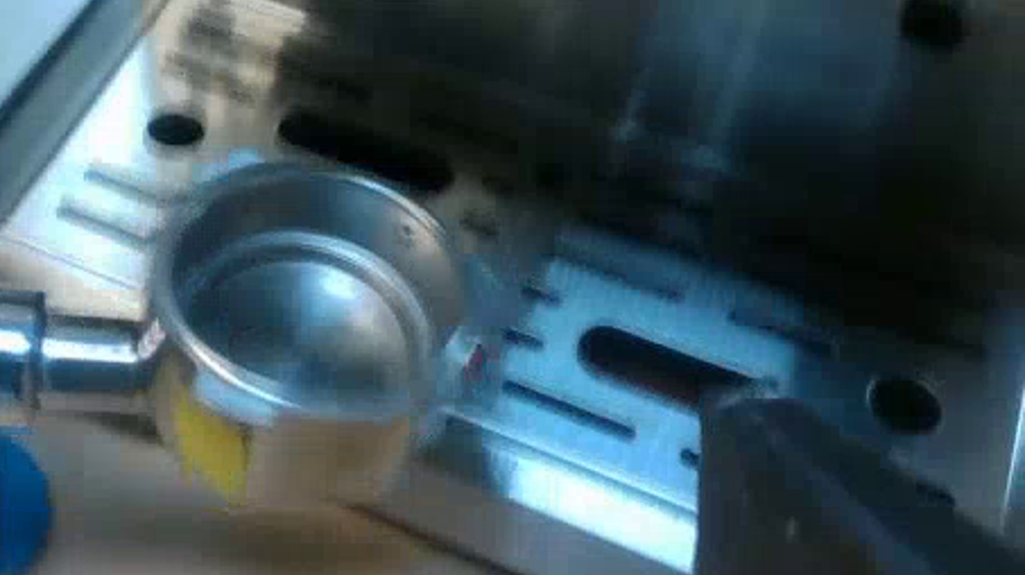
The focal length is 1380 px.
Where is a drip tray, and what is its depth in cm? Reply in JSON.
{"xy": [560, 474], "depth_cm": 35.5}
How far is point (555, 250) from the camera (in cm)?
39.8
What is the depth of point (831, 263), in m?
0.394
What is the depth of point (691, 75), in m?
0.398
